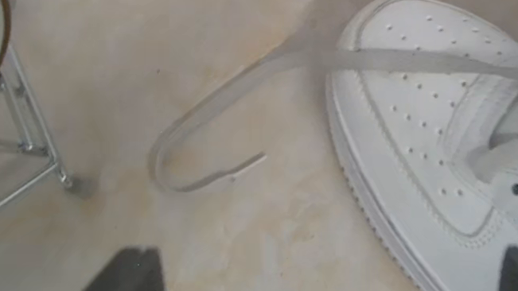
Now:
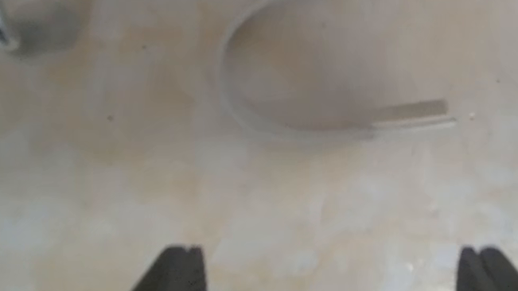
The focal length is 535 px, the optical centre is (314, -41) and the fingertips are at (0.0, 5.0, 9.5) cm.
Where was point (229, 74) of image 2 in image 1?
[165, 180]
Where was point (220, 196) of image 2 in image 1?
[175, 243]
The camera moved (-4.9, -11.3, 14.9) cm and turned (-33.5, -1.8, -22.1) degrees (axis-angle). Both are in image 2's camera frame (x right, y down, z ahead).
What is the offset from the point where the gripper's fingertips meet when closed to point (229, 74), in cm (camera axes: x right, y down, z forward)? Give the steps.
In image 1: (165, 180)
Lens distortion: small, but non-square pixels can throw off triangulation
Depth ≈ 12.0 cm
Right of the camera ≈ -1.9 cm
Down from the camera ≈ 2.4 cm
From the fingertips = (right, down, depth) - fingertips = (-1.9, 2.4, 12.0) - (0.0, 5.0, 9.5) = (-1.9, -2.6, 2.5) cm
Is that point where the fingertips would close? no
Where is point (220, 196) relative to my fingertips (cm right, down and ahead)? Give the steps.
In image 1: (175, 243)
Lens distortion: small
Without the rotation = (175, 243) rotated by (33.5, 1.8, 22.1) degrees = (175, -148)
Shift in y = -148 - 196 = -344 px
Pixels from centre = -148 - (-41) = -107 px
Depth = (focal length · move down - pixels from centre · move ahead) / shift = (535 · (-11.3) - (-107) · 14.9) / (-344) = (-6045.5 - (-1594.3)) / (-344) = -4451.2 / (-344) = 12.9 cm
Right of the camera ≈ -2.3 cm
Down from the camera ≈ 5.4 cm
From the fingertips = (right, down, depth) - fingertips = (-2.3, 5.4, 12.9) - (0.0, 5.0, 9.5) = (-2.3, 0.4, 3.4) cm
Is that point where the fingertips would close? no
